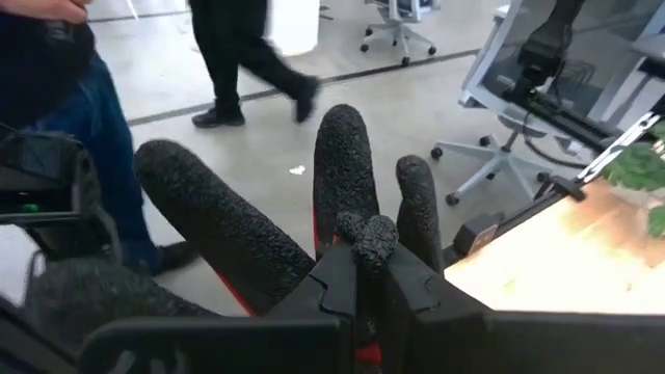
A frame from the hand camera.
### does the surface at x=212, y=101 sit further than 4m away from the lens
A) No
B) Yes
A

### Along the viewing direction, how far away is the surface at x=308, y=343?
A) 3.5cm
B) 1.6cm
A

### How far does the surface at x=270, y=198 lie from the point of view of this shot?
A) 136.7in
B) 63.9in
B

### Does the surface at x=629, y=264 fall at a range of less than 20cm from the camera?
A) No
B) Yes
A

